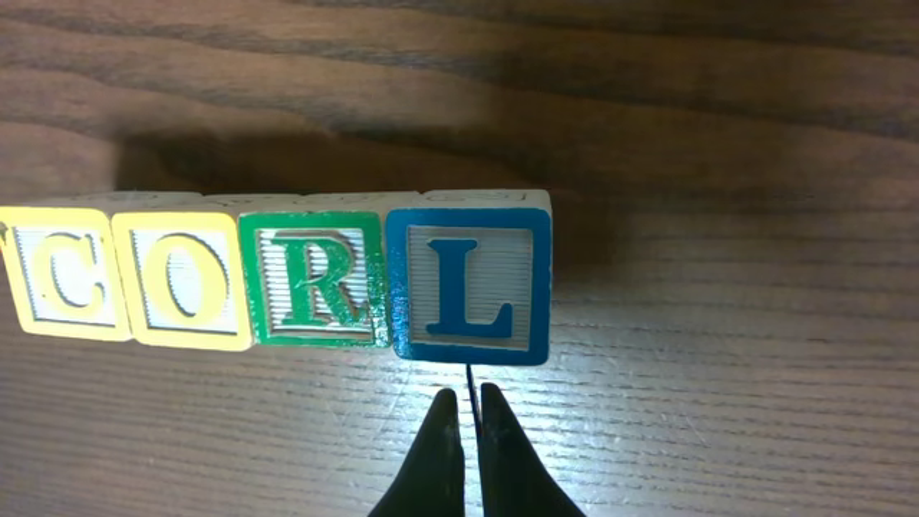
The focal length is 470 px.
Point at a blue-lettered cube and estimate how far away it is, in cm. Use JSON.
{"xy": [470, 237], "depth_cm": 8.1}
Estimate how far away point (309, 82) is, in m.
0.112
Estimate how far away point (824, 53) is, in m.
0.092
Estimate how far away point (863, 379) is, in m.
0.105
